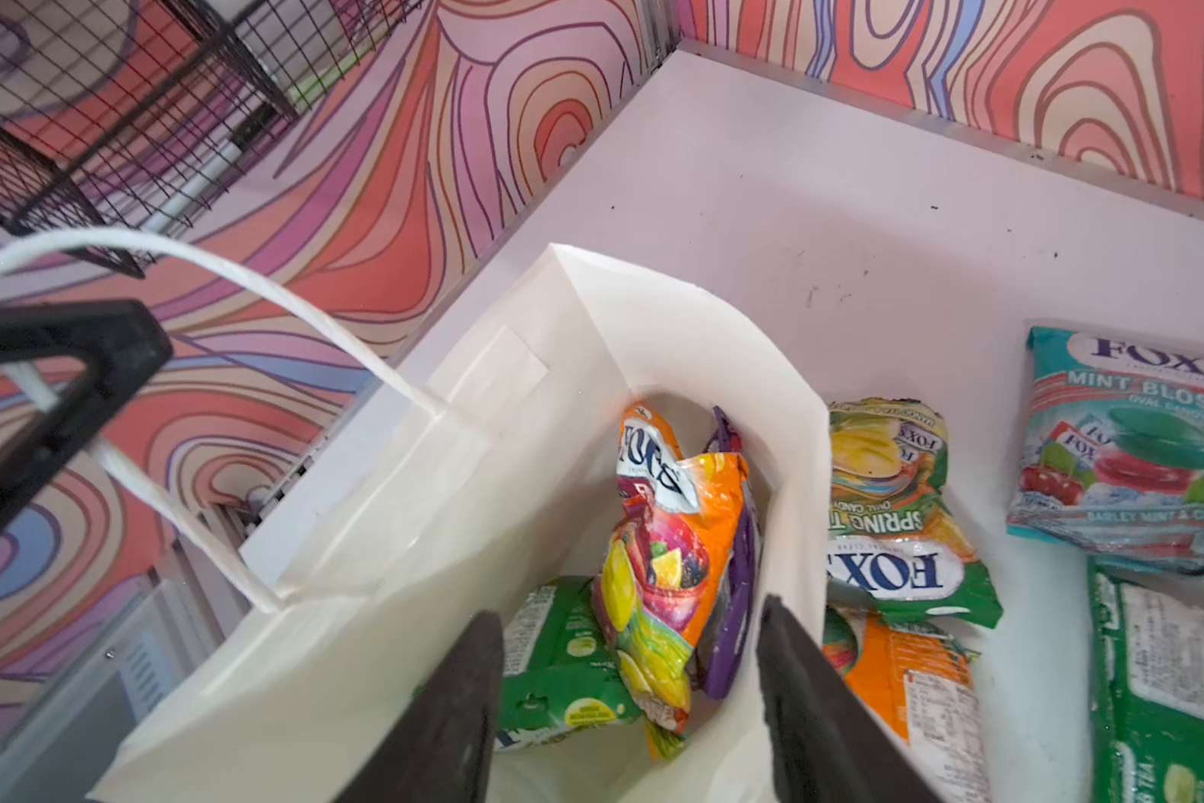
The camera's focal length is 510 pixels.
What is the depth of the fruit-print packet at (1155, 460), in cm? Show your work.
Real size ≈ 13.8 cm
Edge pixels: (1141, 568), (1170, 348)
Size in pixels = √((1170 − 1141)² + (568 − 348)²) = 222 px
Depth = focal length × real size ÷ size in pixels = 510 × 13.8 ÷ 222 = 31.7 cm
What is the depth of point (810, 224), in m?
0.485
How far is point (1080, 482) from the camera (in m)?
0.324
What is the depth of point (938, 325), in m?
0.414
